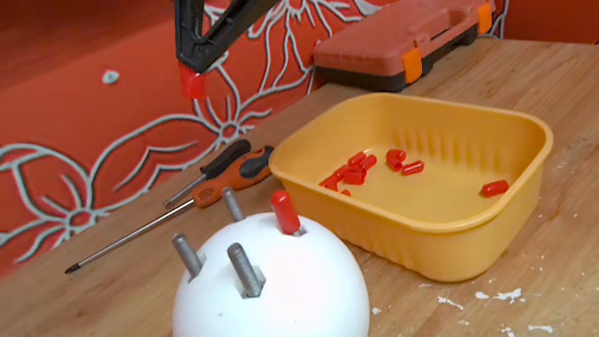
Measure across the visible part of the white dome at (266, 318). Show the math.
Real size ≈ 11.0 cm
Edge pixels: (172, 318), (369, 318)
Size in the image = 369 - 172 = 197 px
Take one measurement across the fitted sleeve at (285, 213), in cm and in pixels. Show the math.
Real size ≈ 2.5 cm
Edge pixels: (278, 190), (293, 235)
Size in the image = √((293 - 278)² + (235 - 190)²) = 47 px
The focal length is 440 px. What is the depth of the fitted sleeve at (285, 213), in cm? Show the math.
Distance from the camera = focal length · real size / size in the image = 440 · 2.5 / 47 = 23.4 cm
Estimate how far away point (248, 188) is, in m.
0.53
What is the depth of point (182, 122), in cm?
63.4
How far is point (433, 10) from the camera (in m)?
0.72
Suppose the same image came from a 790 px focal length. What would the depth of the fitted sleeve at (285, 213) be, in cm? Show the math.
Distance from the camera = focal length · real size / size in the image = 790 · 2.5 / 47 = 42.0 cm
